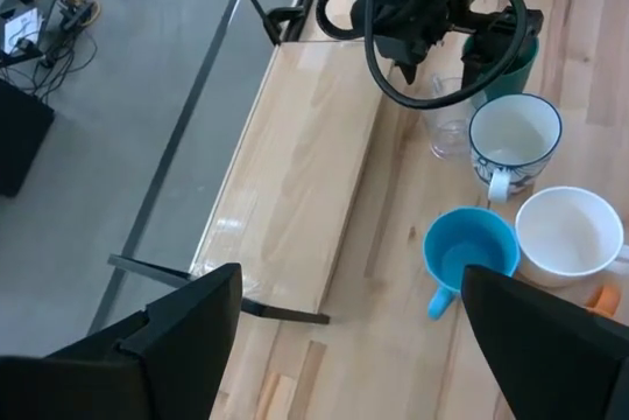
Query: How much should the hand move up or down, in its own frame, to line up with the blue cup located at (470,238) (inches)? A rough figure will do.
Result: The up/down offset of the blue cup located at (470,238) from the tool axis, in gripper coordinates, is 5 inches down.
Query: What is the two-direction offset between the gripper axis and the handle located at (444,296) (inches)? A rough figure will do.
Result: The alignment correction needed for the handle located at (444,296) in the tool frame is 4 inches to the right and 6 inches down.
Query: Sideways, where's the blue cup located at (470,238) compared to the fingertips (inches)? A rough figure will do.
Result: About 6 inches to the right.
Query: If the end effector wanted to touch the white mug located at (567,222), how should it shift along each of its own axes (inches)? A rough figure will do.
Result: Move the gripper 9 inches to the right, 3 inches down and 9 inches forward.
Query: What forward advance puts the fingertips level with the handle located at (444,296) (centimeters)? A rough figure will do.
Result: Close to 22 centimeters.
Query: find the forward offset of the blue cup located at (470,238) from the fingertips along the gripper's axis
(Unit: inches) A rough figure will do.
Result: Still 12 inches.
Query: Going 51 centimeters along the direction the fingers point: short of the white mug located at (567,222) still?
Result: Nope
